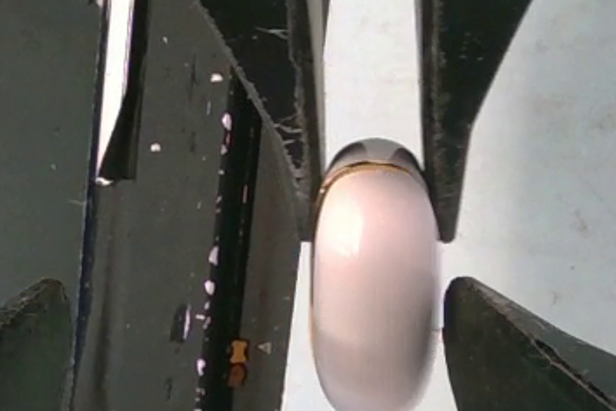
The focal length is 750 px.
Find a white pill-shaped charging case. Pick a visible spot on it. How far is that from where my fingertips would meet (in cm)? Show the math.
Where the fingertips would meet: at (253, 295), depth ≈ 14.9 cm
White pill-shaped charging case: at (376, 237), depth ≈ 13.7 cm
Ahead = object depth - fingertip depth = 13.7 - 14.9 = -1.2 cm
Right of the fingertips ≈ 2.3 cm
Down from the fingertips ≈ -1.2 cm
Total distance = sqrt(ahead^2 + right^2 + down^2) = sqrt((-1.2)^2 + 2.3^2 + (-1.2)^2) = 2.9 cm
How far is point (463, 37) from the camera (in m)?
0.117
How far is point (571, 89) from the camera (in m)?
0.251
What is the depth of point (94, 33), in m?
0.312
